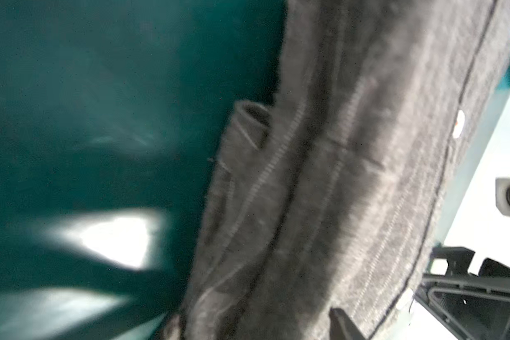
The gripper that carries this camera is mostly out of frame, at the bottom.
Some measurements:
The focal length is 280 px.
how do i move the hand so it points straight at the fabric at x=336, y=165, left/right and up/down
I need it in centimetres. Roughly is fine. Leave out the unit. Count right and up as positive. (2, 6)
